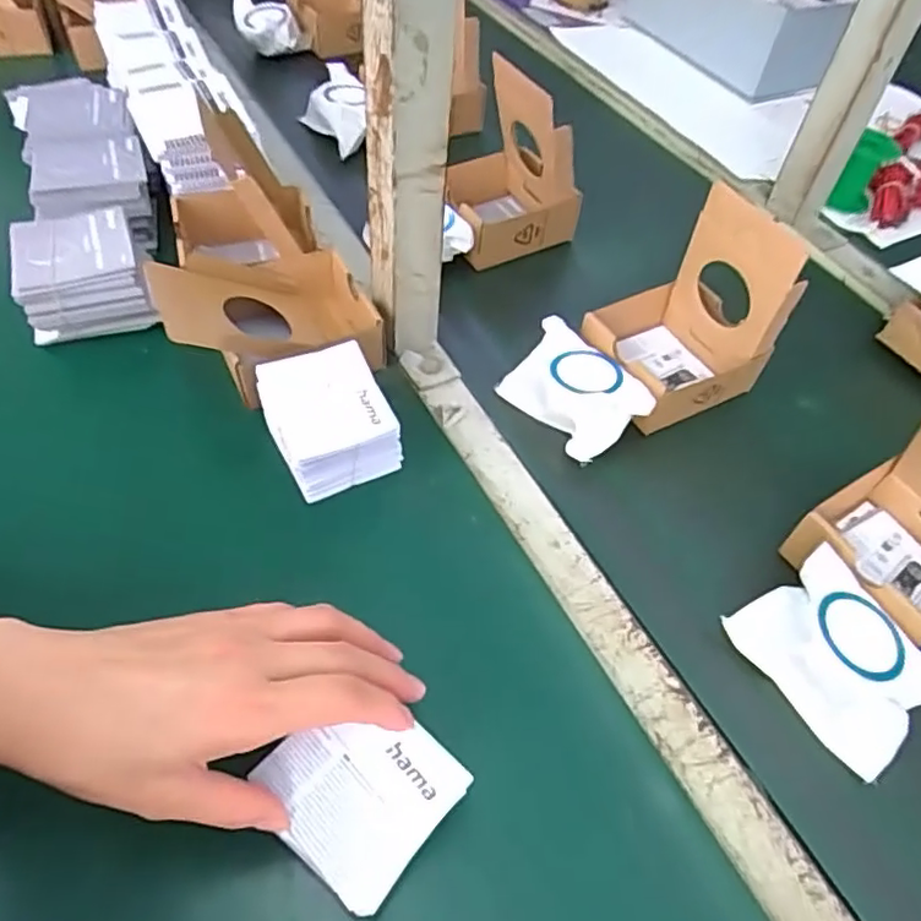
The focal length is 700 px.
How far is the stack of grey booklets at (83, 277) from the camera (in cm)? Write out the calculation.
Endpoints: (10, 280), (148, 258)
Real size ~ 11.0 cm
Apparent size = sqrt((148 - 10)**2 + (280 - 258)**2) = 140 px
Depth = focal length * real size / apparent size = 700 * 11.0 / 140 = 55.0 cm
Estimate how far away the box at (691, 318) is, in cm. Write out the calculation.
Endpoints: (807, 248), (634, 425)
Real size ~ 18.7 cm
Apparent size = sqrt((807 - 634)**2 + (425 - 248)**2) = 248 px
Depth = focal length * real size / apparent size = 700 * 18.7 / 248 = 52.8 cm
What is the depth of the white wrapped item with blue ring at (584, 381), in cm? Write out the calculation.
Endpoints: (542, 321), (651, 412)
Real size ~ 10.9 cm
Apparent size = sqrt((651 - 542)**2 + (412 - 321)**2) = 142 px
Depth = focal length * real size / apparent size = 700 * 10.9 / 142 = 53.7 cm
